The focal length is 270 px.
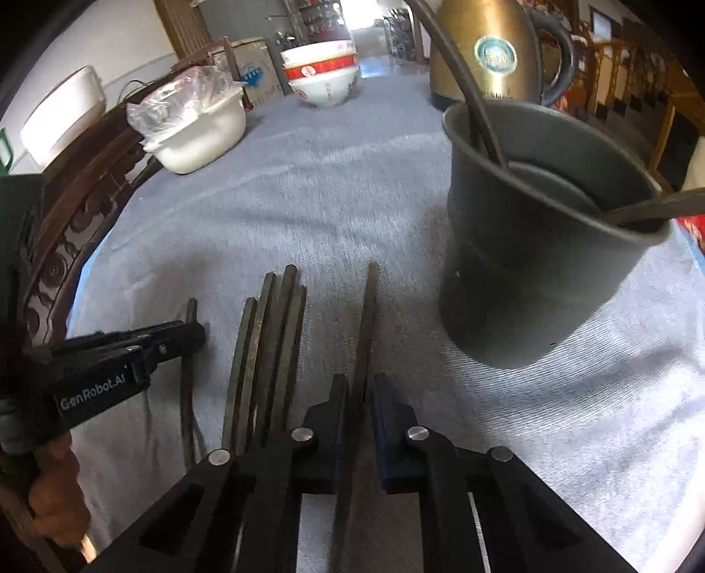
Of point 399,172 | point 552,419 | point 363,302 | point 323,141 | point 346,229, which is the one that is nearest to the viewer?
point 552,419

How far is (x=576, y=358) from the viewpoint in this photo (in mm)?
112

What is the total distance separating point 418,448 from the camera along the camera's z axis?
0.069 metres

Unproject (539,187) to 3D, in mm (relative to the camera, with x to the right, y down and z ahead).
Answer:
(84, -57, 94)

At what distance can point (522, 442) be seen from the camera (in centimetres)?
9.8

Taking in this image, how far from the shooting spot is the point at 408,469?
6.4 cm

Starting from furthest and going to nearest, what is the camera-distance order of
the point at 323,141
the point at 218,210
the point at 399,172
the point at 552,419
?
the point at 323,141 → the point at 218,210 → the point at 399,172 → the point at 552,419

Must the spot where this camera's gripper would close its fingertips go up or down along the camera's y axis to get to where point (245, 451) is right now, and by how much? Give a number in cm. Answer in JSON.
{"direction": "down", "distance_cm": 3.6}

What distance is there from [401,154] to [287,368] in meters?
0.214

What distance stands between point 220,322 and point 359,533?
0.150 meters

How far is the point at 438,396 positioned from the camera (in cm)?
12.0

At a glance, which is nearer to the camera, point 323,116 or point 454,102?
point 454,102

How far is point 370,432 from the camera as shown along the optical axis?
116 mm

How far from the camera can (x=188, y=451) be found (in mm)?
121

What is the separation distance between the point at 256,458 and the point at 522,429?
11.3 centimetres

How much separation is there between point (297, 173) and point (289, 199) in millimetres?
44

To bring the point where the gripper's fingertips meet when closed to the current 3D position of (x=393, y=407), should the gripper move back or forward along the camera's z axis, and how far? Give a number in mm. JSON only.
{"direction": "back", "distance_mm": 38}

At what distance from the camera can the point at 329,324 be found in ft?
0.490

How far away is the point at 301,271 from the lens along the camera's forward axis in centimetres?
17.2

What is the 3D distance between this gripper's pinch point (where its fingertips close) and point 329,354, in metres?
0.023

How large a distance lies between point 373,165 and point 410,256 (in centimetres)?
11.5

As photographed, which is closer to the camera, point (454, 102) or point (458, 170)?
point (458, 170)

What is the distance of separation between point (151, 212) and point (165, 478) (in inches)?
13.83

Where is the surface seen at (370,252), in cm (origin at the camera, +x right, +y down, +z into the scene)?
(0.9, -3.7, 16.9)

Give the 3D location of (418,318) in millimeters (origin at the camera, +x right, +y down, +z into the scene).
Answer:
(33, 4, 141)

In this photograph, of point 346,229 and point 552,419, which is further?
point 346,229

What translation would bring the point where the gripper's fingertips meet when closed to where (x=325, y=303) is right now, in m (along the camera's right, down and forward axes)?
(-0.019, -0.041, 0.027)
